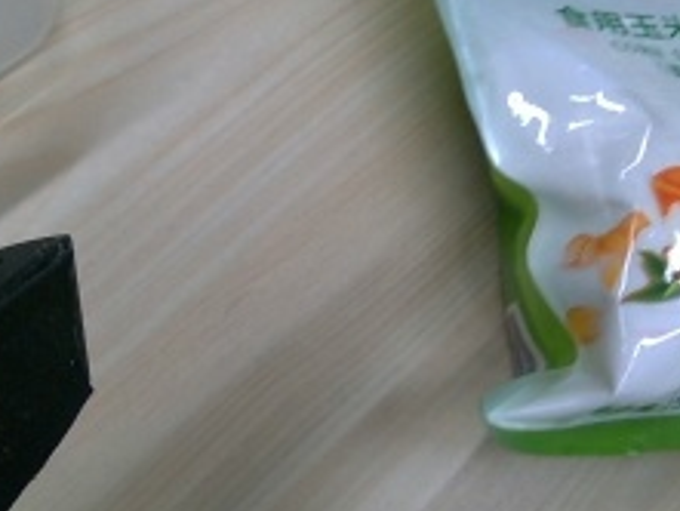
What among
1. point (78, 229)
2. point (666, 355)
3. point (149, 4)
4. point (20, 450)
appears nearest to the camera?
point (20, 450)

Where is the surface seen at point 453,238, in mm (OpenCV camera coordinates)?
(34, -5, 197)

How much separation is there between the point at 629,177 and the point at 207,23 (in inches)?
5.01

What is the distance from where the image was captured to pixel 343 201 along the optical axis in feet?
0.64

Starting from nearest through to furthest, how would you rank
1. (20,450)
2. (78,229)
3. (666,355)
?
(20,450)
(666,355)
(78,229)

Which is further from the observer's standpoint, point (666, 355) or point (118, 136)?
point (118, 136)

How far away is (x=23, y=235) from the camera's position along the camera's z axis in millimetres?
172

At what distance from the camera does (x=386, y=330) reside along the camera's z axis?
0.607 feet

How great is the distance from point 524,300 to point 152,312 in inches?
3.76

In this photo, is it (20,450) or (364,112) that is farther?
(364,112)

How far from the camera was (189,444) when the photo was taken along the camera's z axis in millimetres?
166

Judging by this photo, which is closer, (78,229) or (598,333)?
(598,333)

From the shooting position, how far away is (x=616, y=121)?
0.17 meters

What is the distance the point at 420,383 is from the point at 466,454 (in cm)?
2.3

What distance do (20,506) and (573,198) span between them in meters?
0.15

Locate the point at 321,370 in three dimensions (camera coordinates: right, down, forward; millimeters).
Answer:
(-5, 31, 178)

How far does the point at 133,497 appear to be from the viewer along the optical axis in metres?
0.16

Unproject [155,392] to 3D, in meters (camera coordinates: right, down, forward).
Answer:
(-0.046, 0.034, 0.168)

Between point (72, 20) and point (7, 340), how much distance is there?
14.5 centimetres

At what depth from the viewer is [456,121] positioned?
0.21 metres

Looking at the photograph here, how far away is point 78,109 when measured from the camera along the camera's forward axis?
184 millimetres

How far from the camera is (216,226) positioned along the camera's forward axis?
0.602ft
